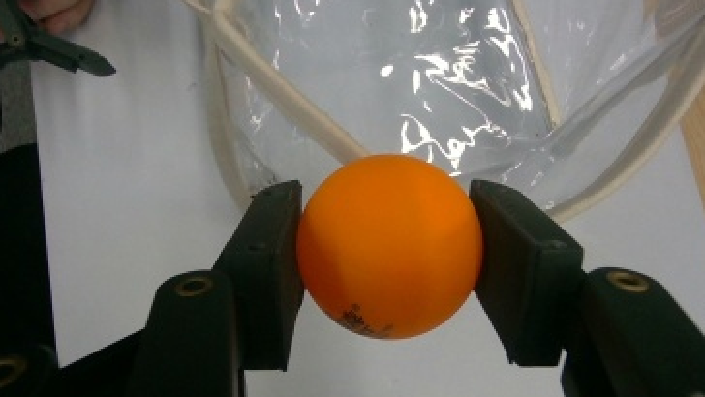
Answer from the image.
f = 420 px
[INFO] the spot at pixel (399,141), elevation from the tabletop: 0 millimeters
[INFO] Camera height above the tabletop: 317 millimeters
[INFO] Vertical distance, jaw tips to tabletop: 204 millimeters
